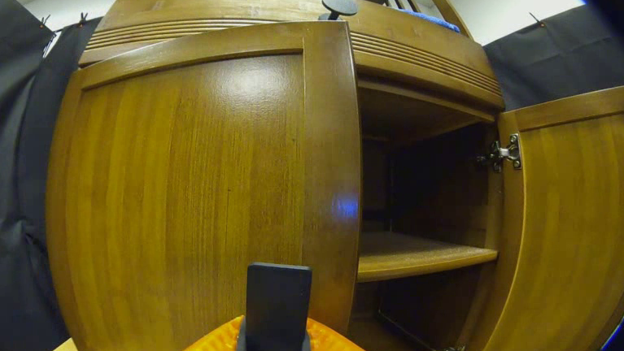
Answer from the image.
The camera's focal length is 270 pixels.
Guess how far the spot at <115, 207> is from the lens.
about 132 mm
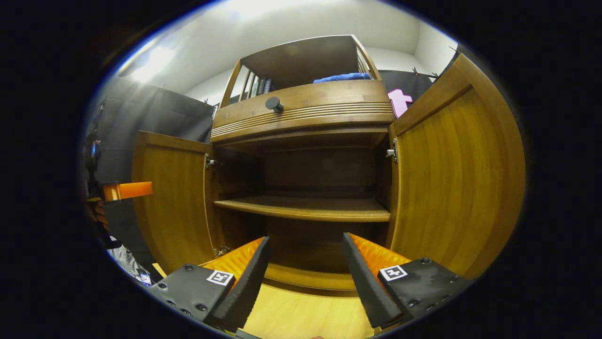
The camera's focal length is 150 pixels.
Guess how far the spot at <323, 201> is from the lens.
about 556 mm
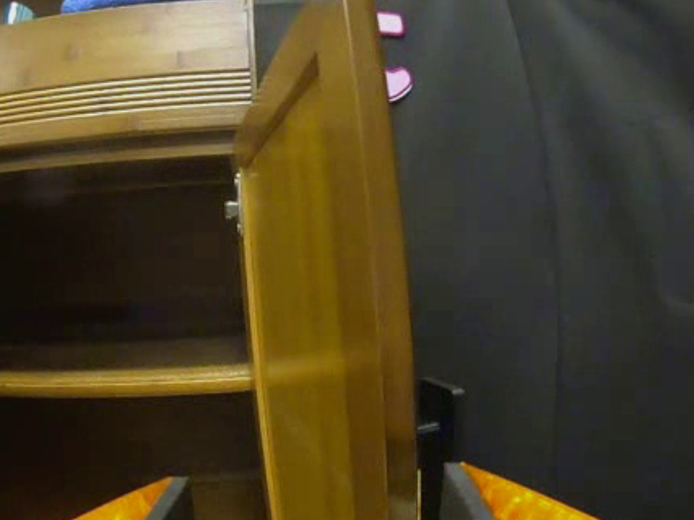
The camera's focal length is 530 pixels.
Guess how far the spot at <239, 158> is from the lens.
about 391 mm
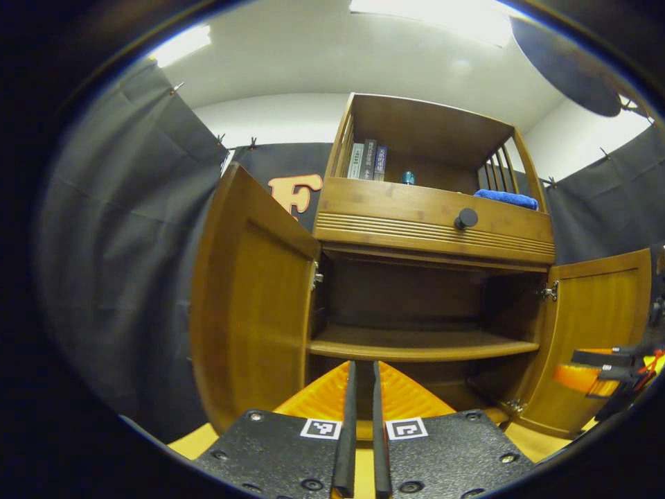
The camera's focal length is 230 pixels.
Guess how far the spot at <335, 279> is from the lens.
about 262 mm
